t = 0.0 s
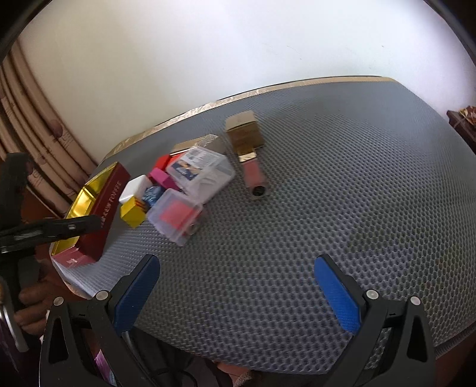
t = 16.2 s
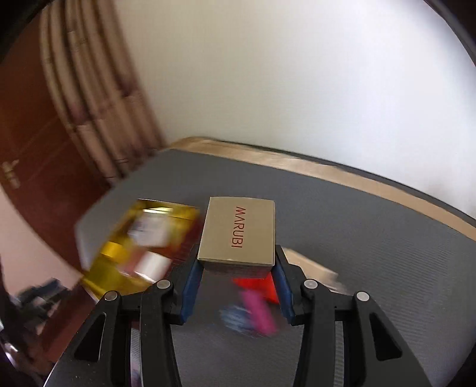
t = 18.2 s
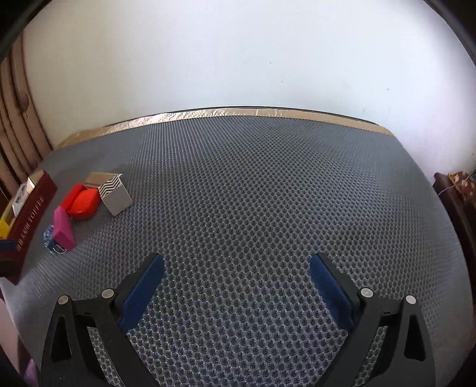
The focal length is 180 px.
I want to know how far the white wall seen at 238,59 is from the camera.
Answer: 33.9cm
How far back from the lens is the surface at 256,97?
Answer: 40.3cm
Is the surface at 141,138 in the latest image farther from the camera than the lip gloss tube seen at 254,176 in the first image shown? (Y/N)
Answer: Y
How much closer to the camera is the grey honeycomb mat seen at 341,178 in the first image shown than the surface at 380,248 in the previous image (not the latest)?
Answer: 4.4cm
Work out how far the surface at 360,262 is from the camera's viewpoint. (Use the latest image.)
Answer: 15.1cm
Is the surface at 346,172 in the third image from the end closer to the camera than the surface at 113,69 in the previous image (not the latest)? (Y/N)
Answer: Y
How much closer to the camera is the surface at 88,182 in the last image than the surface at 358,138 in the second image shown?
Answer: 14.4cm
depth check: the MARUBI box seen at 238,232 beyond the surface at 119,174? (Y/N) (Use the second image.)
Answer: N
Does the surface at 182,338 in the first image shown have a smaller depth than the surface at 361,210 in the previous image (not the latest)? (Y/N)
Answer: Y
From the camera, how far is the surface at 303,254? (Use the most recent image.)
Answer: 16.7cm
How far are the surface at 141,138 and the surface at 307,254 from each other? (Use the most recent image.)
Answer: 35.2cm
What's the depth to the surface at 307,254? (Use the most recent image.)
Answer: 16.4cm
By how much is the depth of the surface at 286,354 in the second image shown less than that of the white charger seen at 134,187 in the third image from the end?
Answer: 10.1cm
